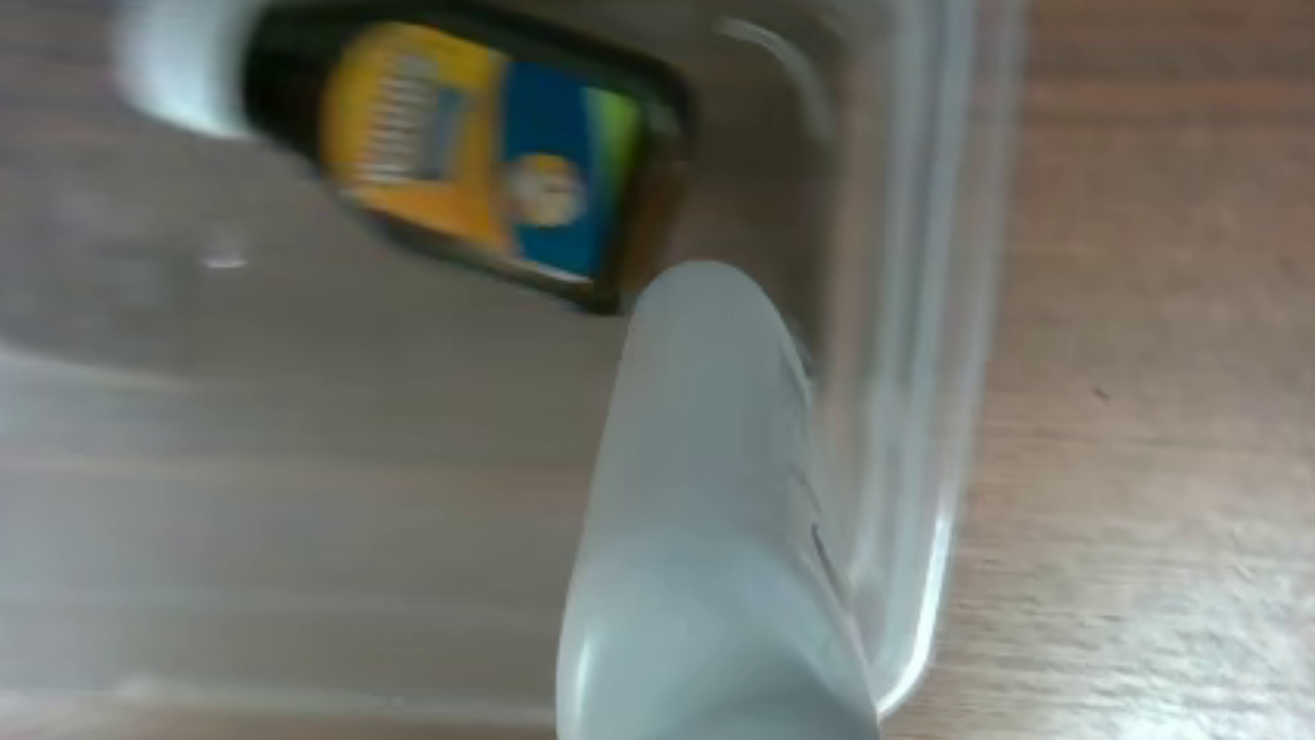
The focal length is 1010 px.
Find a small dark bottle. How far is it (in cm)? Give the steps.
Location: (483, 122)
Endpoints: (129, 14), (672, 201)
Size in the image = √((672 - 129)² + (201 - 14)²) = 574 px
True size ≈ 11.6 cm
Distance from the camera = focal length × true size / size in the image = 1010 × 11.6 / 574 = 20.4 cm
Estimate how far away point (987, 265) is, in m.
0.232
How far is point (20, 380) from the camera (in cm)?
26.2
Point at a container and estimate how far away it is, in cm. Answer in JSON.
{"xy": [144, 446], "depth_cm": 26.6}
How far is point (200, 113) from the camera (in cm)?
20.6
